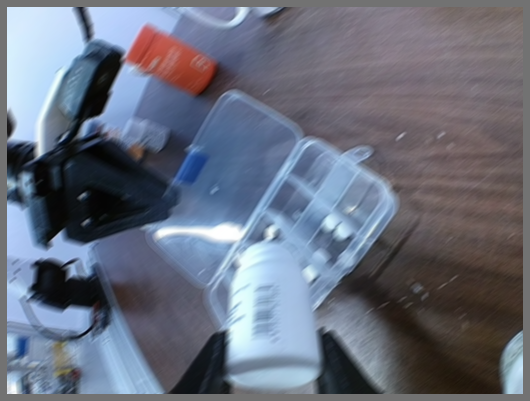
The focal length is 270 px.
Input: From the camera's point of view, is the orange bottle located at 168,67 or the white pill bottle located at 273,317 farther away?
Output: It would be the orange bottle.
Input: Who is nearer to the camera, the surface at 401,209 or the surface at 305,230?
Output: The surface at 401,209 is in front.
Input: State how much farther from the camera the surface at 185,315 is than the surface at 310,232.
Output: About 0.078 m.
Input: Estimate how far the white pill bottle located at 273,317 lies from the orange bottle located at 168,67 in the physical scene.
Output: 0.296 m
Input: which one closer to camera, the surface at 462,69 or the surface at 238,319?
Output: The surface at 238,319 is closer.
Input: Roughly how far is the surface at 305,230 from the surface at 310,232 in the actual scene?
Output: Close to 0.003 m.
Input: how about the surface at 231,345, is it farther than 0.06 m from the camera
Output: yes
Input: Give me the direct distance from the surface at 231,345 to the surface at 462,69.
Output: About 0.161 m.
